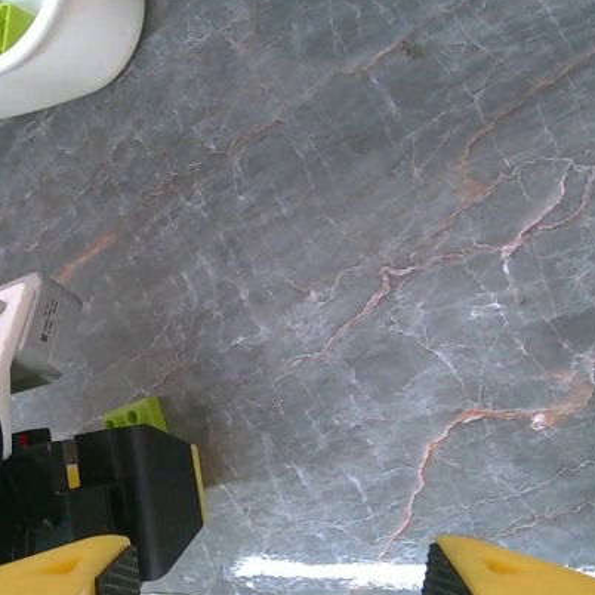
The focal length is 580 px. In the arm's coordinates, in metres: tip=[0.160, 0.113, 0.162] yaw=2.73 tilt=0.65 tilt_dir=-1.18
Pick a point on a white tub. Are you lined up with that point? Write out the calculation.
White tub: at (52, 70)
Spot straight below the gripper: (465, 425)
Offset right in the picture: about -0.183 m
Offset up in the picture: about 0.162 m
Picture right, in the arm's axes = (cos(yaw), sin(yaw)) = (cos(2.73), sin(2.73)) = (-0.916, 0.400)
Picture up, in the arm's axes = (-sin(yaw), cos(yaw)) = (-0.400, -0.916)
Move = offset right * picture right + offset up * picture up = -0.183 * (-0.916, 0.400) + 0.162 * (-0.400, -0.916) = (0.103, -0.222) m
Goal = tip + move = (0.160, 0.113) + (0.103, -0.222) = (0.263, -0.109) m
Distance to move = sqrt(0.103^2 + (-0.222)^2) = 0.245 m
Lined up (within 0.02 m)? 0.245 >= 0.02, so no
